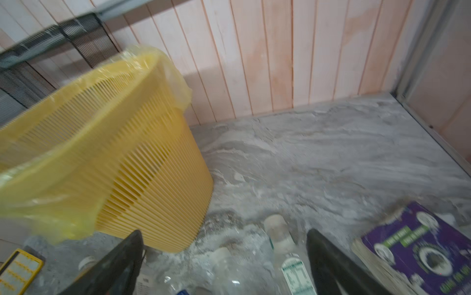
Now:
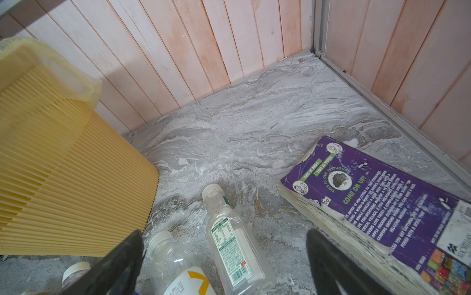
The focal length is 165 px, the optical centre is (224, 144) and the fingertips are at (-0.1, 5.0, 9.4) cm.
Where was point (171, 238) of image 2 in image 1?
[231, 257]
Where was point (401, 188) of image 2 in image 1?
out of view
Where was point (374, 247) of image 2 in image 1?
out of view
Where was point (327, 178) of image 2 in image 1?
[419, 253]
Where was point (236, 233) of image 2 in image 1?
[313, 283]
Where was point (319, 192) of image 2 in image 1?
[407, 266]
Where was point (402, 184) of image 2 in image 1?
out of view
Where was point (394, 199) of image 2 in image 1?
out of view
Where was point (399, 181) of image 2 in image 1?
out of view
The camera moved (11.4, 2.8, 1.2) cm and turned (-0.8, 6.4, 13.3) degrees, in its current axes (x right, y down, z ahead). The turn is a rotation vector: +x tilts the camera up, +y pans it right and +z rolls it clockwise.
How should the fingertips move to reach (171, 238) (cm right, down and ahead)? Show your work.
In image 1: (231, 257)
Lens distortion: small
Without the rotation = (231, 257) rotated by (0.8, -6.4, -13.3) degrees = (238, 250)
Shift in x = 238 - 171 = 67 px
Pixels from centre = 238 - 224 = 14 px
Depth = (focal length * move right - pixels from centre * move ahead) / shift = (165 * 11.4 - 14 * 1.2) / 67 = (1881 - 16.8) / 67 = 1864.2 / 67 = 27.8 cm
Right of the camera ~ -8.8 cm
Down from the camera ~ 14.9 cm
Offset = (right, down, depth) - fingertips = (-8.8, 14.9, 27.8) - (-0.1, 5.0, 9.4) = (-8.7, 9.9, 18.4) cm
If I closed now, would that point be between the fingertips? no
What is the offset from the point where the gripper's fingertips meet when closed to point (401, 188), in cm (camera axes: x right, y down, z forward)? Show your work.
In image 1: out of view, so can't triangulate
Depth by eye ~ 21.4 cm
Right of the camera ~ 23.1 cm
Down from the camera ~ 5.4 cm
Offset = (right, down, depth) - fingertips = (23.1, 5.4, 21.4) - (-0.1, 5.0, 9.4) = (23.2, 0.4, 12.0) cm
If I closed now, would that point be between the fingertips? no
